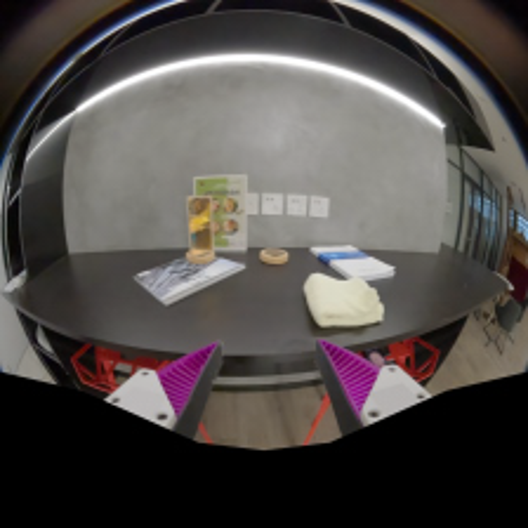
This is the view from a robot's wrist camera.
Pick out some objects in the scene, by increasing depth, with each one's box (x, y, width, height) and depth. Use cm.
1. cream cloth: [304, 273, 80, 55], 43.9 cm
2. magazine: [134, 257, 111, 49], 57.8 cm
3. white blue book: [311, 245, 85, 35], 73.3 cm
4. round wooden lid: [259, 248, 29, 16], 74.0 cm
5. green white poster: [193, 174, 55, 78], 76.4 cm
6. white wall socket: [262, 193, 21, 21], 84.5 cm
7. white wall socket: [309, 196, 21, 21], 86.3 cm

